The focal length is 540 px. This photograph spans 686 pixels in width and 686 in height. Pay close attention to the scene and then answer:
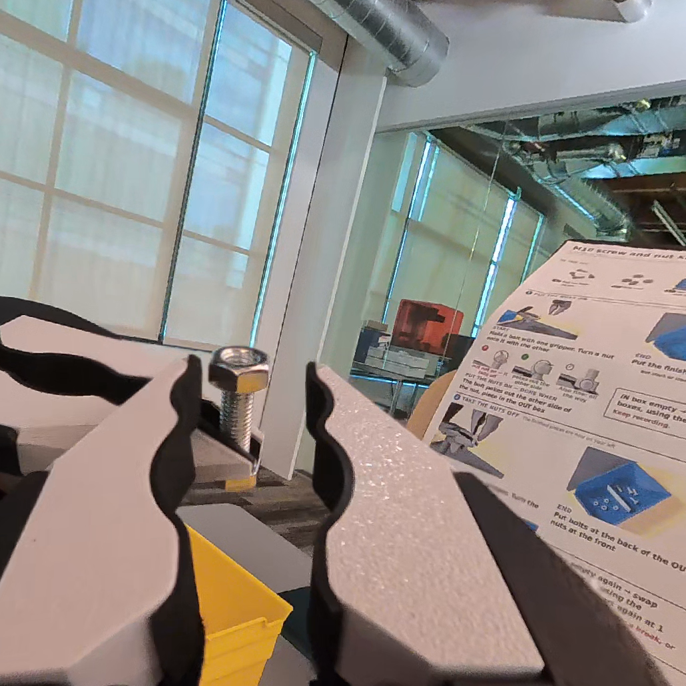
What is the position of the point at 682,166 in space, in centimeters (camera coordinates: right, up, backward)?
(227.0, 116.8, -431.3)

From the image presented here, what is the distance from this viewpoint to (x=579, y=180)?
16.931 feet

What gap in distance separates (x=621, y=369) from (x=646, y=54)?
111.52 inches

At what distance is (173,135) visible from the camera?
3159mm

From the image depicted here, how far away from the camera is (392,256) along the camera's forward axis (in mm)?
4729

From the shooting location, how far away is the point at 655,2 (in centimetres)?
282.3

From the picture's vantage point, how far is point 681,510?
43.0 cm

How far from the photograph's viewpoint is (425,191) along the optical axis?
4.906 metres

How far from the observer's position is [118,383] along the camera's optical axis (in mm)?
164

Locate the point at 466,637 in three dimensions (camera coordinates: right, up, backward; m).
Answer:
(0.015, -0.037, -0.065)

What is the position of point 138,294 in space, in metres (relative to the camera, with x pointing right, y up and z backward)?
(-1.255, 0.285, -3.133)

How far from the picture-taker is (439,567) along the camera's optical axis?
7.5 cm

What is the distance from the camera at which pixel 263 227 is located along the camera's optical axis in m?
3.732
